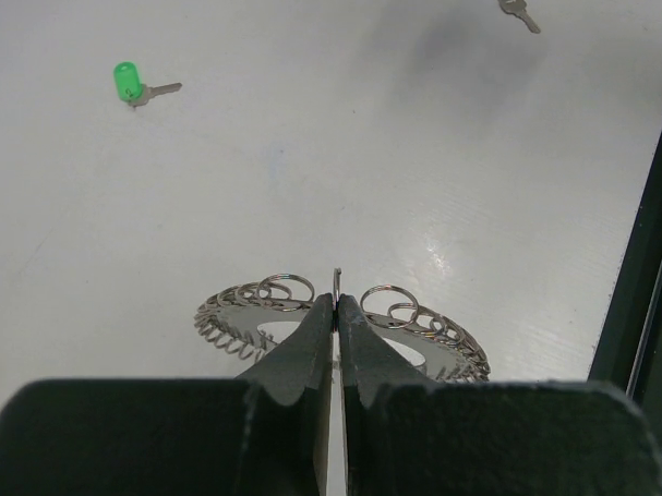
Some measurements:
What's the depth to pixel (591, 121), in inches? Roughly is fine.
About 15 in.

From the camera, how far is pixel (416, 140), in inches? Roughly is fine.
I'd say 15 in.

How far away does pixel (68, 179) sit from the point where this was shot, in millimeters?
The camera is 387 mm from pixel (68, 179).

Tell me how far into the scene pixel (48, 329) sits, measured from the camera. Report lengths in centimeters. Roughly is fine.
That's 34 cm.

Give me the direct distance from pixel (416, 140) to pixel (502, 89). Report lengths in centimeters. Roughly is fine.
The distance is about 10 cm.

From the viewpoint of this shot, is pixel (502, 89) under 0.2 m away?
no

